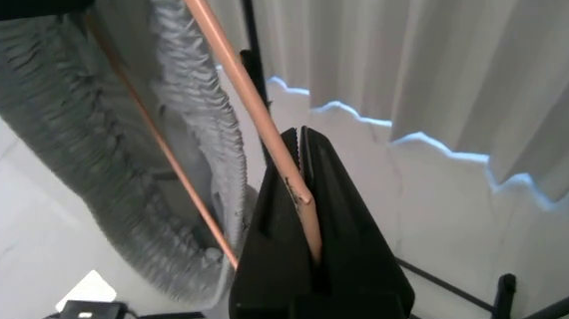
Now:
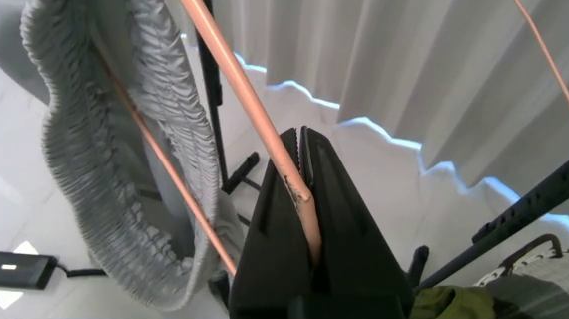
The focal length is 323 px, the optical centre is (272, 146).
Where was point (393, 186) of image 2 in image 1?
[462, 206]
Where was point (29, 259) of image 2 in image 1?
[102, 306]
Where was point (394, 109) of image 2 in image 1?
[455, 120]
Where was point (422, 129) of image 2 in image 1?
[489, 139]
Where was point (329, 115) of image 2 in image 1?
[381, 134]
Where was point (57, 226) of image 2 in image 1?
[124, 271]
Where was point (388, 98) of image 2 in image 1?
[445, 110]
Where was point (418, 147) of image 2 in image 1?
[485, 160]
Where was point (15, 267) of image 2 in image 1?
[91, 314]
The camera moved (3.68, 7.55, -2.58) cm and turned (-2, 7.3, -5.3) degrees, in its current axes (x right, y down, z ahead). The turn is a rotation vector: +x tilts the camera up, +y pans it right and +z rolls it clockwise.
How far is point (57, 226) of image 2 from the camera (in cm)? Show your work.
Match in image 1: (124, 271)
Lens distortion: small
With the camera's turn undone = (124, 271) rotated by (2, -7.3, 5.3) degrees = (62, 250)
Shift in y = 250 - 226 = 24 px
Pixels from centre = 250 - 146 = 104 px
Depth = (focal length × move down - pixels from centre × move ahead) / shift = (323 × 7.55 - 104 × (-2.58)) / 24 = (2438.65 - (-268.32)) / 24 = 2706.97 / 24 = 112.8 cm
